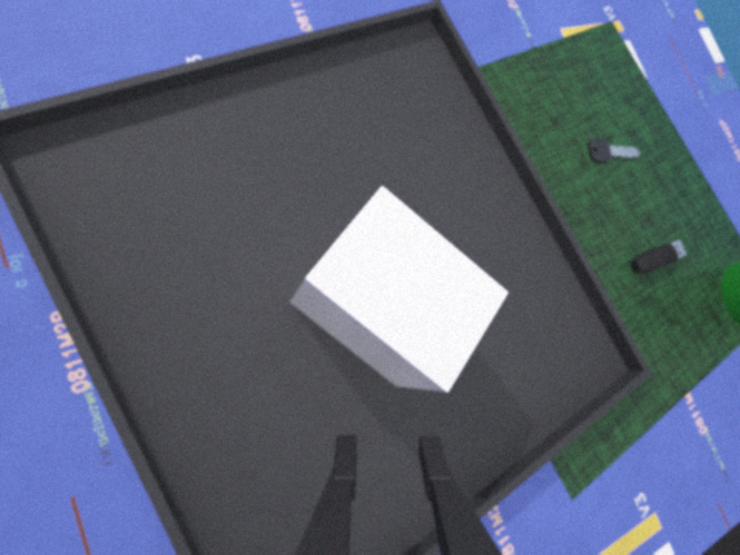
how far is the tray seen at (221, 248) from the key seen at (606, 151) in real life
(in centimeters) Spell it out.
twenty-eight centimetres
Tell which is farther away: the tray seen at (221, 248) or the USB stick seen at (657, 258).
the USB stick
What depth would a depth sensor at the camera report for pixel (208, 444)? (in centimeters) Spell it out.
nineteen centimetres
